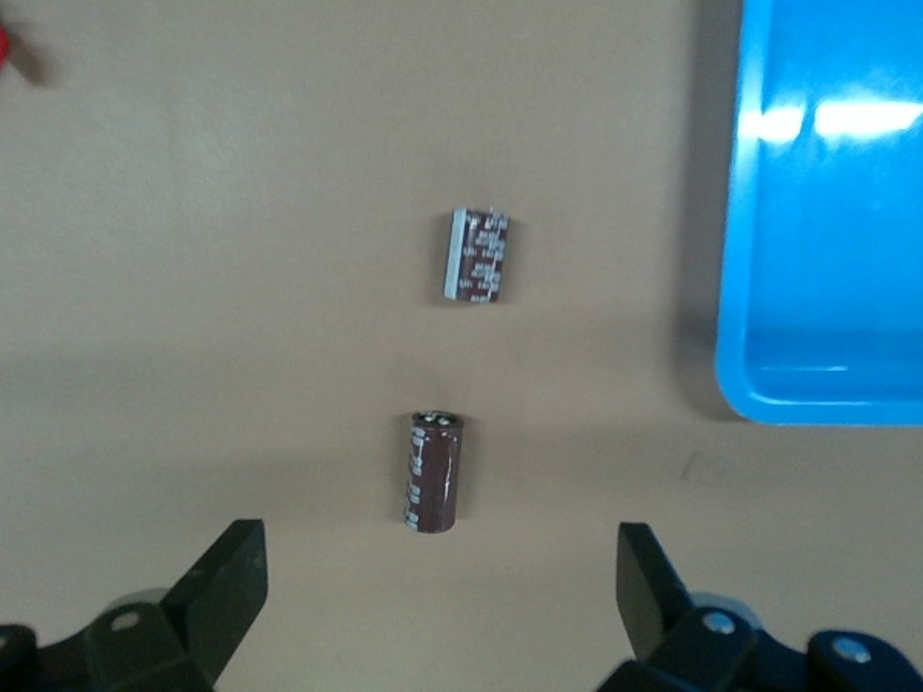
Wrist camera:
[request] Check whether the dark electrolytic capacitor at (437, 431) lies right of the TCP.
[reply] No
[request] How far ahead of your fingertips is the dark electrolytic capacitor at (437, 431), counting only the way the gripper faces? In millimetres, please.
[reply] 152 mm
